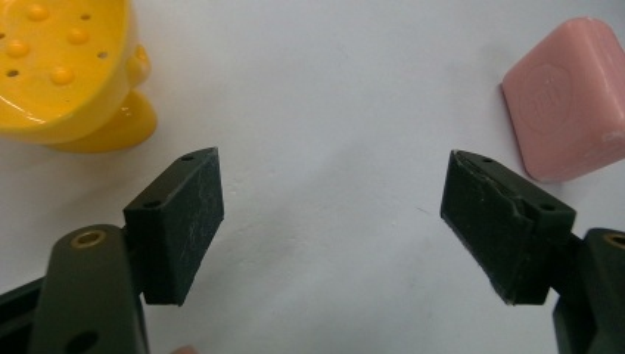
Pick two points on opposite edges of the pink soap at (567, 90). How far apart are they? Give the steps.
True span ≈ 7.9 cm
Edge pixels: (551, 32), (591, 170)
Span in the image = √((591 - 551)² + (170 - 32)²) = 144 px
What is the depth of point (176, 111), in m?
0.155
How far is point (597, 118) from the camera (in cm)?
14.6
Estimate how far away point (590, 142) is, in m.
0.148
